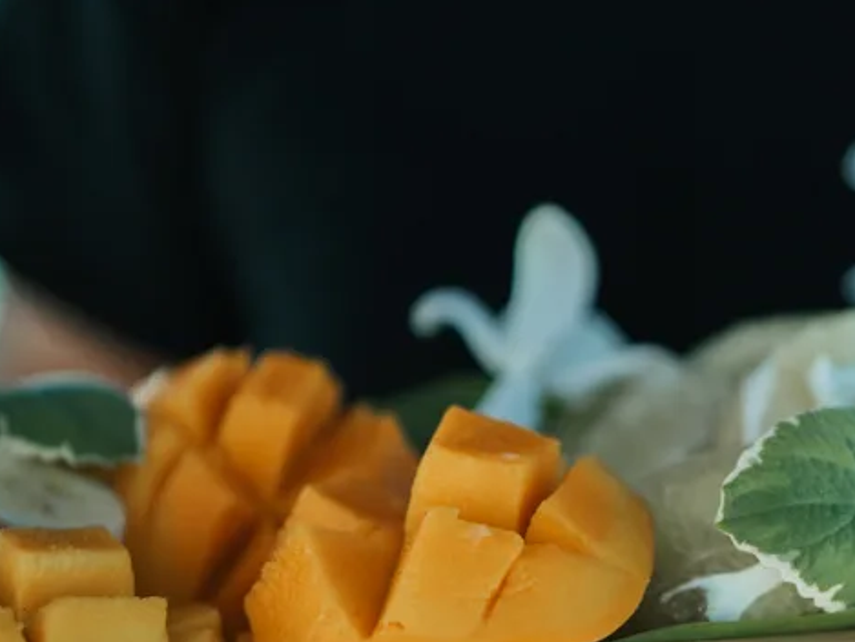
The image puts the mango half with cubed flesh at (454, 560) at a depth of 49.5 cm.
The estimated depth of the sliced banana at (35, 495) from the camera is 53.6 cm.
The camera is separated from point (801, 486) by 52.0 cm.
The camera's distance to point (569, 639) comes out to 50.5 cm.
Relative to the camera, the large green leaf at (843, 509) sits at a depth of 52.2 cm.
